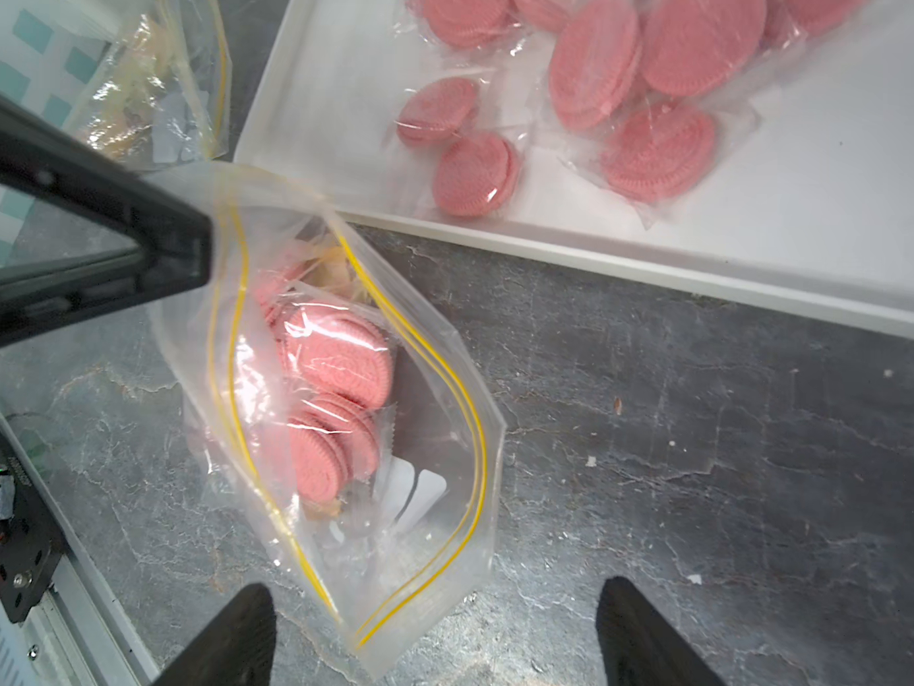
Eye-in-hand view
How far must the end effector travel sideways and vertically to aim directly at the white tray at pixel <885, 215>? (Unit: inches)
=> Right: 6.4 inches and up: 2.4 inches.
What's the left-right, up-down, front-back correction to get the jaws on the ziploc bag at pixel <380, 369>? (Unit: inches)
=> Left: 0.8 inches, up: 0.3 inches and forward: 3.8 inches.
How far away does the white tray at pixel <885, 215> sit from the point where this was shot? (Unit: inches)
=> About 6.3 inches.
